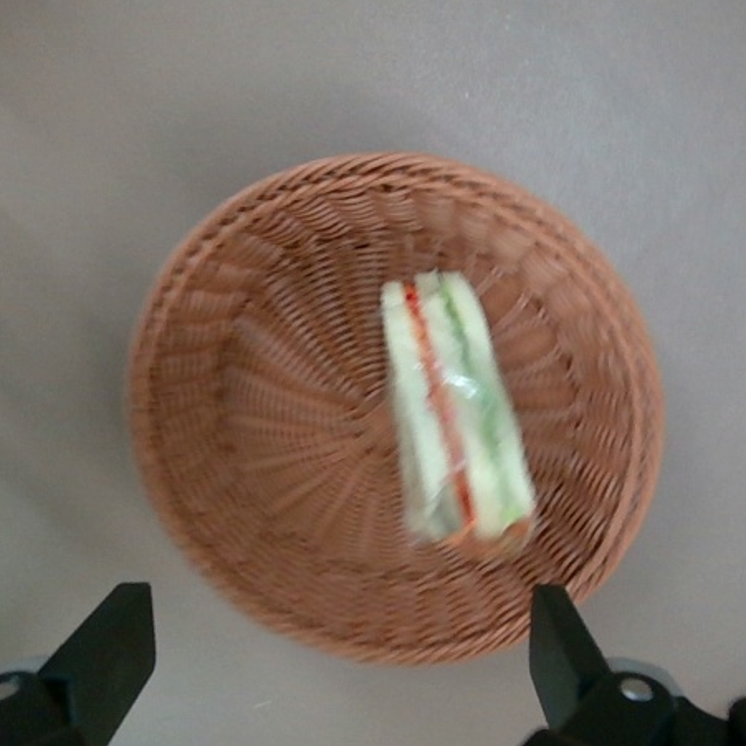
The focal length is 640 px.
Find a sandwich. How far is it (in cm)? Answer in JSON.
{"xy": [455, 404], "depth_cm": 30.1}
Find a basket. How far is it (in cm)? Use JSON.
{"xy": [227, 397], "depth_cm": 39.9}
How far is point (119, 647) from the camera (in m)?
0.129
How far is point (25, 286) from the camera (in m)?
0.419
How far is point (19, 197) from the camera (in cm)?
40.1
